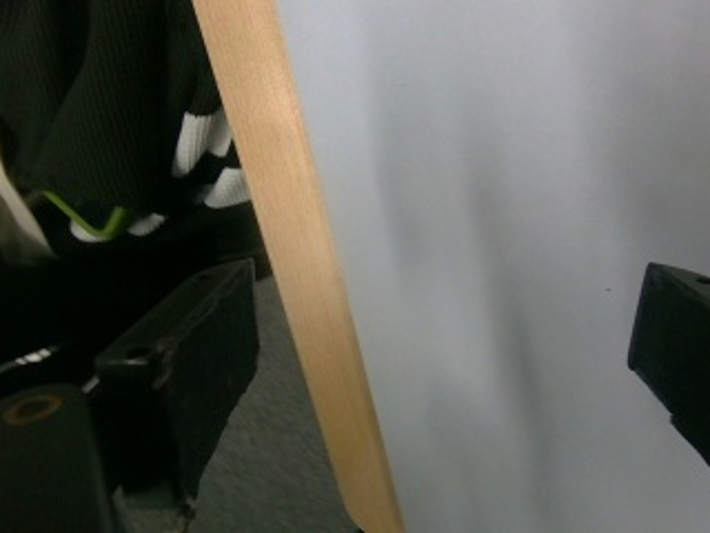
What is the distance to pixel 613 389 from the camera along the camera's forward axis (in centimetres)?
16.0

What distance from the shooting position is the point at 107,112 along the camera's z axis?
208mm

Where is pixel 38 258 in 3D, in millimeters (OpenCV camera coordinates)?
(-180, -4, 292)

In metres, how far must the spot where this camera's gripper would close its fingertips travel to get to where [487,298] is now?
0.058

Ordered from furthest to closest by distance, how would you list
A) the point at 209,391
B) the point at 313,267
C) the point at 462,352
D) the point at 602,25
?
the point at 313,267 > the point at 462,352 > the point at 602,25 > the point at 209,391

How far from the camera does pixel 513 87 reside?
143 millimetres

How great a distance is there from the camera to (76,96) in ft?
0.674

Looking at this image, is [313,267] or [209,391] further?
[313,267]

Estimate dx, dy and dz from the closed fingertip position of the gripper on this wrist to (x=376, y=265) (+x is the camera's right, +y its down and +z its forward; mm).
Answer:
(-11, -7, 58)

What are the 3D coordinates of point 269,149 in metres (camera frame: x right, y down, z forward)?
(-0.032, -0.044, 0.187)

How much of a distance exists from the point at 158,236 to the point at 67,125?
7.9 cm

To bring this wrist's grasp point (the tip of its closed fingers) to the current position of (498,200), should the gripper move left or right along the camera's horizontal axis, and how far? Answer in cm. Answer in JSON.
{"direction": "right", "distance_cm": 2.8}

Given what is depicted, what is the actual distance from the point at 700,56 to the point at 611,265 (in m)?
0.065

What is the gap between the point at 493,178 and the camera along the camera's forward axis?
0.499 feet

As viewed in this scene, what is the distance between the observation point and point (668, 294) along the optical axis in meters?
0.081

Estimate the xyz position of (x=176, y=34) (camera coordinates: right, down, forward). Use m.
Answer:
(-0.073, -0.095, 0.203)

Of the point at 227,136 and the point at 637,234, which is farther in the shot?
the point at 227,136

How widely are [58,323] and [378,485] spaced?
0.710 ft

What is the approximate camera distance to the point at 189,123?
21.7 cm

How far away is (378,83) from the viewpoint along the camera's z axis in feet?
0.503

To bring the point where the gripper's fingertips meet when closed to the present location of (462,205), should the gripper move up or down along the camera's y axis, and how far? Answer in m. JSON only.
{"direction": "up", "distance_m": 0.027}

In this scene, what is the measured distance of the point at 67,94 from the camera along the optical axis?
208 mm

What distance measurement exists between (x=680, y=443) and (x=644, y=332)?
0.103 m

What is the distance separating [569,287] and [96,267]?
10.16 inches

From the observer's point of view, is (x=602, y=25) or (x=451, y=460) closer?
(x=602, y=25)

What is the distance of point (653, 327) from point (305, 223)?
0.131 m

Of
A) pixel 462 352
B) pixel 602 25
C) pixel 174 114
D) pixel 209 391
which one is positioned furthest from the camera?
pixel 174 114
